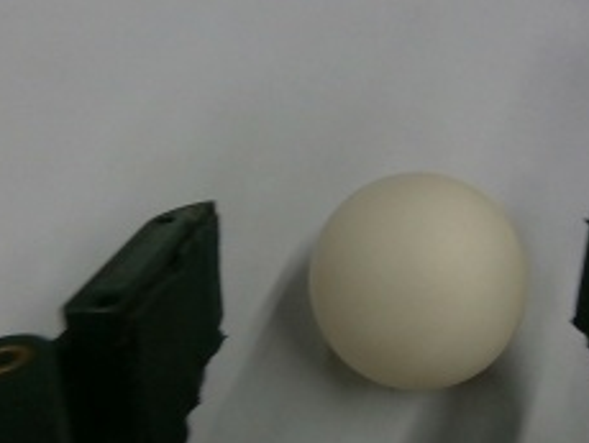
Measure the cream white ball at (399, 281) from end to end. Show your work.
True size ≈ 3.8 cm
Edges: (311, 281), (526, 281)
Size in pixels = 526 − 311 = 215 px
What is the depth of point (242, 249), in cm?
12.9
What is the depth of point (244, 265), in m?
0.127
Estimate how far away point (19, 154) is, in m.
0.139
